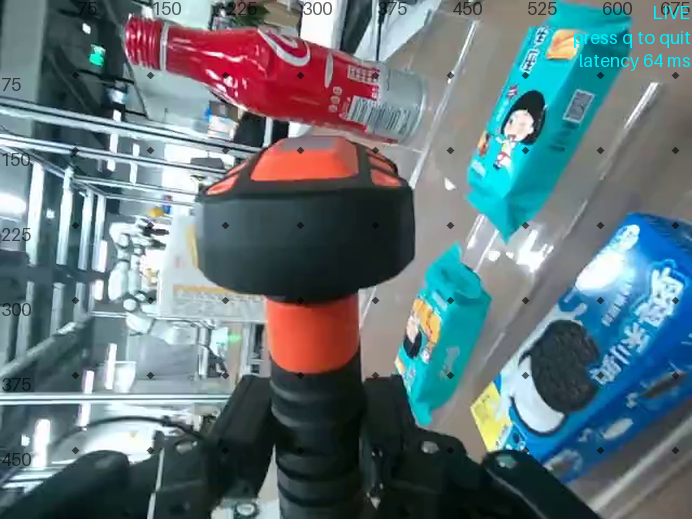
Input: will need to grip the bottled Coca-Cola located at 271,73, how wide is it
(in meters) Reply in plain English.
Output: The span of the bottled Coca-Cola located at 271,73 from edge to edge is 0.050 m.
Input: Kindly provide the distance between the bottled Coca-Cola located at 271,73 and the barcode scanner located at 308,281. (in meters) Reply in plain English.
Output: The bottled Coca-Cola located at 271,73 and the barcode scanner located at 308,281 sit about 0.205 m from each other.
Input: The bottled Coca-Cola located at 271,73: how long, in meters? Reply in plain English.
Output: End to end, the bottled Coca-Cola located at 271,73 spans about 0.185 m.
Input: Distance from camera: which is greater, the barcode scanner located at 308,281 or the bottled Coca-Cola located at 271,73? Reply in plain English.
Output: Between the barcode scanner located at 308,281 and the bottled Coca-Cola located at 271,73, the more distant from the lens is the bottled Coca-Cola.
